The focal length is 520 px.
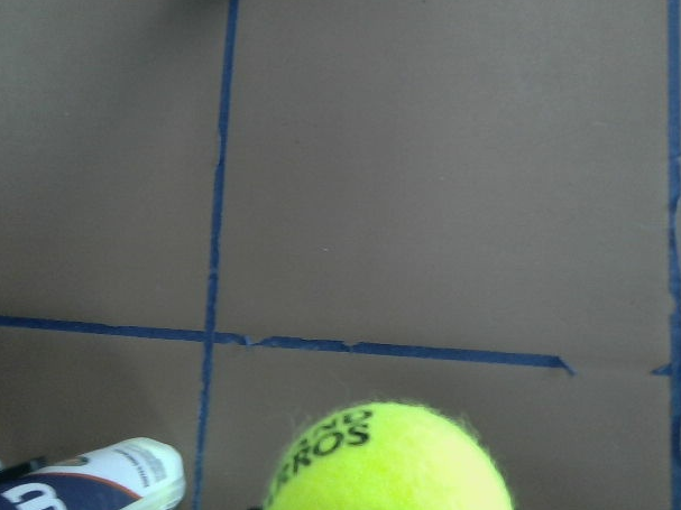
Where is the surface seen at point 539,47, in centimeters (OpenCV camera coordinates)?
(17.7, -18.5, 46.2)

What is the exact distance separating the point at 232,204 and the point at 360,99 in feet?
0.508

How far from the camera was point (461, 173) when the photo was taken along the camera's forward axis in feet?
1.509

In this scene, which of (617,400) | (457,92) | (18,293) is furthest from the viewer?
(18,293)

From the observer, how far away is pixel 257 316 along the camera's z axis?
47.4 centimetres

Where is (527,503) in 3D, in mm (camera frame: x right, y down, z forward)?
(152, 202, 423)

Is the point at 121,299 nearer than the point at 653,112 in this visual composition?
No

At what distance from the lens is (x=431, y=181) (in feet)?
1.519

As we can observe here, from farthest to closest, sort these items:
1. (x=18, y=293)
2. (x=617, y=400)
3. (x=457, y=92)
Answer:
1. (x=18, y=293)
2. (x=457, y=92)
3. (x=617, y=400)

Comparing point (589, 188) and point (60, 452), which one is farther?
point (60, 452)

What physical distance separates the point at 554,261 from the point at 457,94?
171 mm

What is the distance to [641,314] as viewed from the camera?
42.6cm

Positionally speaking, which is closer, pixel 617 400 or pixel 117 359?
pixel 617 400

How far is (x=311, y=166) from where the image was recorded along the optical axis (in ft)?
1.579

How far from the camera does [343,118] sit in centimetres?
48.1

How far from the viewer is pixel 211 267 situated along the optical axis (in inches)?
19.11

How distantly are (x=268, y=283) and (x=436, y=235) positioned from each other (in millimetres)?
158

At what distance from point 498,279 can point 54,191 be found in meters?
0.438

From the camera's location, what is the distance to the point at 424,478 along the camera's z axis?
0.137 m

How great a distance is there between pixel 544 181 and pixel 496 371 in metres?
0.169

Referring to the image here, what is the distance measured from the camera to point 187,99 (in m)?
0.507

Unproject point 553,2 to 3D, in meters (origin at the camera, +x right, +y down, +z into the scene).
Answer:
(0.191, -0.226, 0.464)

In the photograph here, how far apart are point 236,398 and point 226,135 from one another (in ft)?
0.811
